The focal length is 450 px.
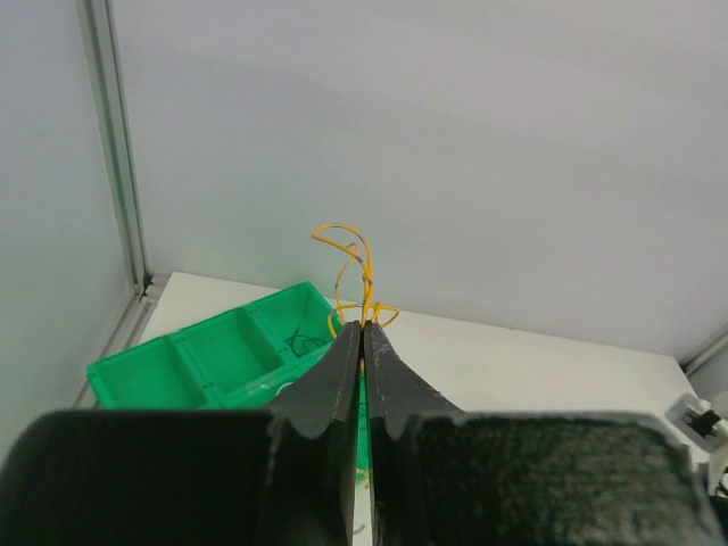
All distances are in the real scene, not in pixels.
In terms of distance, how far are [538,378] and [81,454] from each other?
923mm

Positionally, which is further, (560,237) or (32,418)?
(560,237)

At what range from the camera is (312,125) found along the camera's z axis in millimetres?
652

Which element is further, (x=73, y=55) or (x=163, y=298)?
(x=163, y=298)

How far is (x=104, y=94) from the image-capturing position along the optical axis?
59.8 centimetres

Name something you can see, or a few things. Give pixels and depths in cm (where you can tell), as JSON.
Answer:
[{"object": "thin orange cable", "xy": [354, 256]}, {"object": "green tray", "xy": [229, 354], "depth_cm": 74.4}]

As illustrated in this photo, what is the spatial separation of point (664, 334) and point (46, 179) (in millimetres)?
1137

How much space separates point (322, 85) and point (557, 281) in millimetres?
562

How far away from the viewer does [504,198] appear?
0.730 metres

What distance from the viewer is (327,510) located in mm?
58

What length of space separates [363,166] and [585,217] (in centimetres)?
38.6

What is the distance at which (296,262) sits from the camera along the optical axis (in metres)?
0.832

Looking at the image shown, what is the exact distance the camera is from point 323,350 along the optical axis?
70.4 centimetres

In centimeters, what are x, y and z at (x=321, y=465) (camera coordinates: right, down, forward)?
(-0.5, 1.9, 4.7)

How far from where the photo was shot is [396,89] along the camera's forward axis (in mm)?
614

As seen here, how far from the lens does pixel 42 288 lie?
555mm

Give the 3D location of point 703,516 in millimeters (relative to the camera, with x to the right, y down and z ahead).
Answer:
(22, 15, 29)

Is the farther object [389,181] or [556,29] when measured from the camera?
[389,181]
